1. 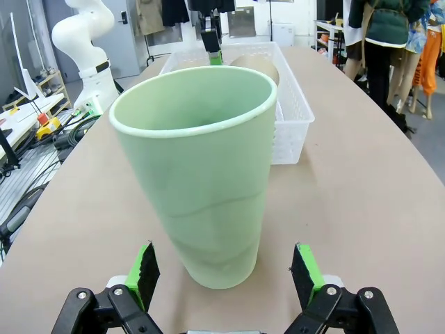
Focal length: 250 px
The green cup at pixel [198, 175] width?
67mm.
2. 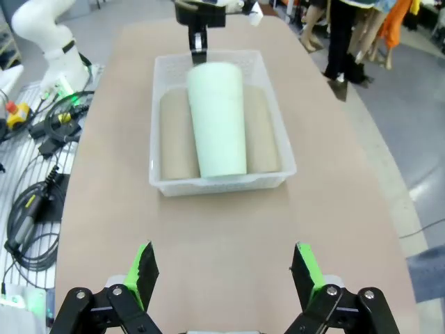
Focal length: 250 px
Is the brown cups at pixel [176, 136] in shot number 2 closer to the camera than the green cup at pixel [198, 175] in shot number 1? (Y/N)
N.
